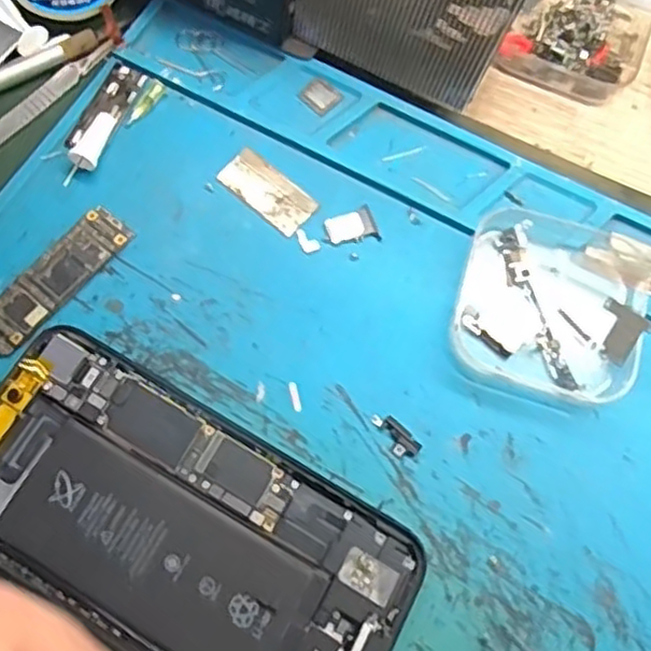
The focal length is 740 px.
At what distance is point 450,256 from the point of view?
0.286m

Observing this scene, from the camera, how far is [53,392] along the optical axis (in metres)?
0.246

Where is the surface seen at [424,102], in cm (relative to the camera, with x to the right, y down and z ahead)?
(4.2, -9.5, 31.0)

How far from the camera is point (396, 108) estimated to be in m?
0.301

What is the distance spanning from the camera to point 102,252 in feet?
0.872

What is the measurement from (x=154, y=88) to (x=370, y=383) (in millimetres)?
148

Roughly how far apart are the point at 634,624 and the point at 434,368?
0.099 meters

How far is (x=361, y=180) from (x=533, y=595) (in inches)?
6.21

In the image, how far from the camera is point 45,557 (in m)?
0.231

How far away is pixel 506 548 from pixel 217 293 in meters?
0.130

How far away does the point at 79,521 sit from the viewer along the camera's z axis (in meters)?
0.234

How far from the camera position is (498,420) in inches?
10.59

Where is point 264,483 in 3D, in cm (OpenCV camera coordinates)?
(-2.0, 5.1, 24.6)

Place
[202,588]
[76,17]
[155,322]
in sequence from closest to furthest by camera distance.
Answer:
[202,588] → [155,322] → [76,17]

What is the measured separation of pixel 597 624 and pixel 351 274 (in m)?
0.138

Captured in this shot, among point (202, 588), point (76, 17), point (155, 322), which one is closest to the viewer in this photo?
point (202, 588)

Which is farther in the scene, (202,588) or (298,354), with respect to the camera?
(298,354)

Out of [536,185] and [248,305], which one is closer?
[248,305]

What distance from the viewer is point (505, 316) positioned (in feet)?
0.904

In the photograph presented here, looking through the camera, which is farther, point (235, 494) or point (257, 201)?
point (257, 201)

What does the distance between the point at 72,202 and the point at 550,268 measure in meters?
0.182

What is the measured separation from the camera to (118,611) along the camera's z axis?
0.229m

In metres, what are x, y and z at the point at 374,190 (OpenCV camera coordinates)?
(0.019, -0.053, 0.290)
